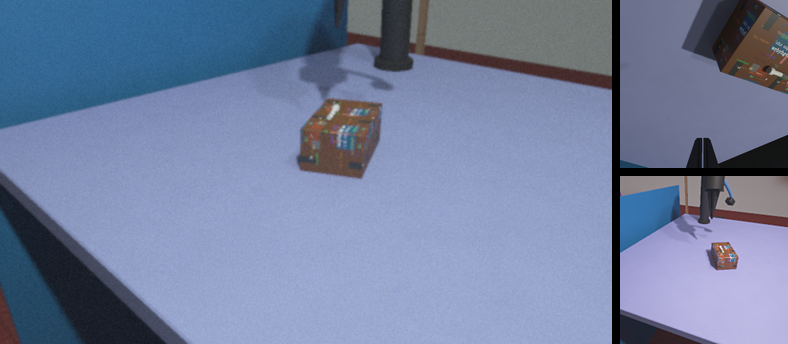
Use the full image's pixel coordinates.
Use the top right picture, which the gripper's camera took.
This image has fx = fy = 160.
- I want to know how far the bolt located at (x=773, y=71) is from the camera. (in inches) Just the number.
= 7.6
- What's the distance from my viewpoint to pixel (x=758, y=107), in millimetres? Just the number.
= 358
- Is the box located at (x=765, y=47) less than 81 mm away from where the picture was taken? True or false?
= False
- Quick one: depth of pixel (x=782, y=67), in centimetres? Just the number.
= 20.3
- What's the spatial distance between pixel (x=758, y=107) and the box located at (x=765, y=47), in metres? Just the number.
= 0.210
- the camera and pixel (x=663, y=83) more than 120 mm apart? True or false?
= True
